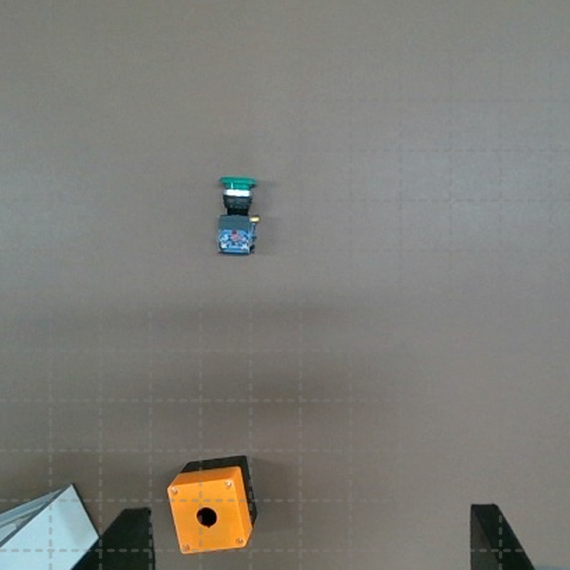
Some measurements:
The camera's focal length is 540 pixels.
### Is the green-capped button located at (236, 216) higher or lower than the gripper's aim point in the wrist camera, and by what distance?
116 mm up in the wrist view.

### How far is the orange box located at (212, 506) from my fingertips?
Roughly 443 mm.

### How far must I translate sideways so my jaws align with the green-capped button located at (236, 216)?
Roughly 99 mm left.

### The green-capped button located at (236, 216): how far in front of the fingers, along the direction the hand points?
About 403 mm.

